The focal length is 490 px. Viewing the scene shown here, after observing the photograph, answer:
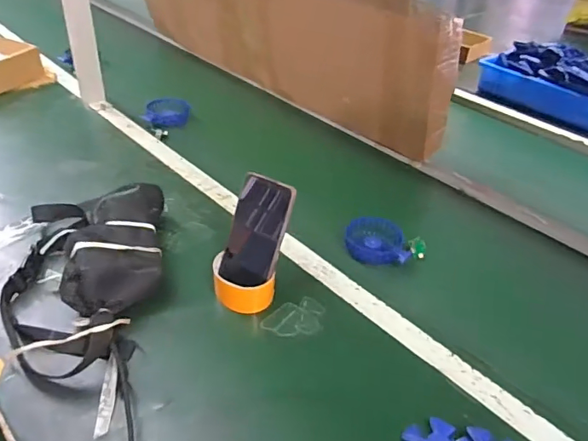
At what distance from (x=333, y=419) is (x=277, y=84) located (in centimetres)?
84.0

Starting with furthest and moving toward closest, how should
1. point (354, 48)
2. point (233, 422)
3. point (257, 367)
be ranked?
point (354, 48) → point (257, 367) → point (233, 422)

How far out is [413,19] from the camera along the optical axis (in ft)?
2.61

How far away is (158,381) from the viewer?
1.833 ft

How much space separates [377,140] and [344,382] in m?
0.59

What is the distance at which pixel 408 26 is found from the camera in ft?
2.65

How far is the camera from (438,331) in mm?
1156

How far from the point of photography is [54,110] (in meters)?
1.05

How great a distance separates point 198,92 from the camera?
135.2 cm

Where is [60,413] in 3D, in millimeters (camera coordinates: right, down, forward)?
(-251, 207, 527)

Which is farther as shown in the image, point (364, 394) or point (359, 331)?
point (359, 331)

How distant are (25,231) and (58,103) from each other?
0.44 meters

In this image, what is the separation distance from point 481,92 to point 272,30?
581 mm

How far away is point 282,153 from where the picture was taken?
4.500 ft

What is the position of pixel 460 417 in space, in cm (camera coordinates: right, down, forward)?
(18.4, 21.8, 54.3)

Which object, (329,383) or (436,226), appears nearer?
(329,383)

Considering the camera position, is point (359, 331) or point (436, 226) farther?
point (436, 226)

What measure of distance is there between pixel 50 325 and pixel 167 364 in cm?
17.1

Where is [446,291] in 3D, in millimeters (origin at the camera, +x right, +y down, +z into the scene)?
(352, 165, 1137)

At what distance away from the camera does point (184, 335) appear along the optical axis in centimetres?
62.3

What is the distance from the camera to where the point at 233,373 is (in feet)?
1.91

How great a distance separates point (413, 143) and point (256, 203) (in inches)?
17.05

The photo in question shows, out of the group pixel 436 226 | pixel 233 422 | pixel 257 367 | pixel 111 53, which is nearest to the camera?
pixel 233 422
